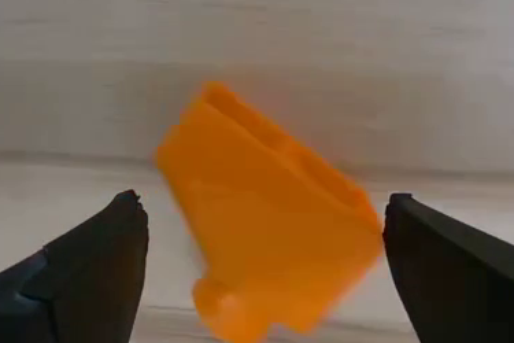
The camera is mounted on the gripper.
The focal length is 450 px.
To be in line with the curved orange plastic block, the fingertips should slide 0.4 cm to the right.
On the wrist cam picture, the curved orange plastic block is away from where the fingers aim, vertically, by 0.3 cm down.
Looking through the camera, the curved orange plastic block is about 11.1 cm away.
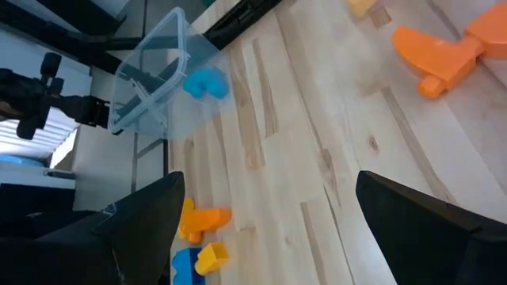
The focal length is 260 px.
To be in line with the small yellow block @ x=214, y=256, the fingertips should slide 7.3 cm to the left.
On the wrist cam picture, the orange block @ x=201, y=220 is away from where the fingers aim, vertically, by 24.3 cm down.
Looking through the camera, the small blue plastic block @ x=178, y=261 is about 47.0 cm away.
